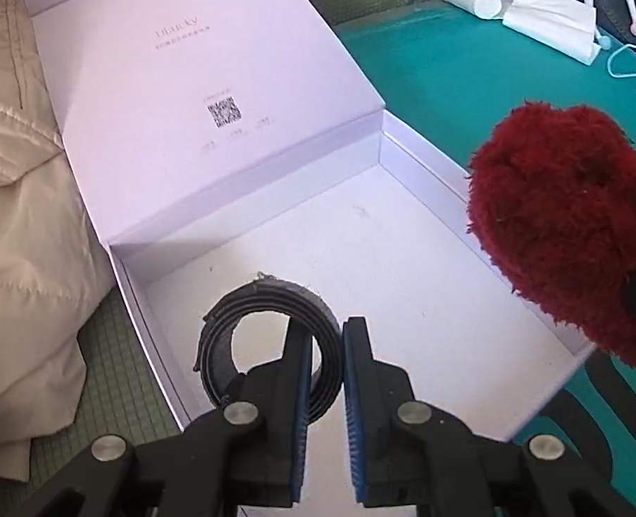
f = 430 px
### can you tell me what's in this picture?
a black gripper is holding a dark rolled-up strip over an open white box, with a fuzzy red object on the right and beige padded fabric on the left.

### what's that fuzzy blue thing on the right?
it's dark red, not blue

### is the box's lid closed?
no, the lid is open.

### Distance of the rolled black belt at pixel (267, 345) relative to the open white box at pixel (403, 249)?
13.5 centimeters.

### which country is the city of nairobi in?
nairobi is in kenya.

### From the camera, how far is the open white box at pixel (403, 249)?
35.2 centimeters.

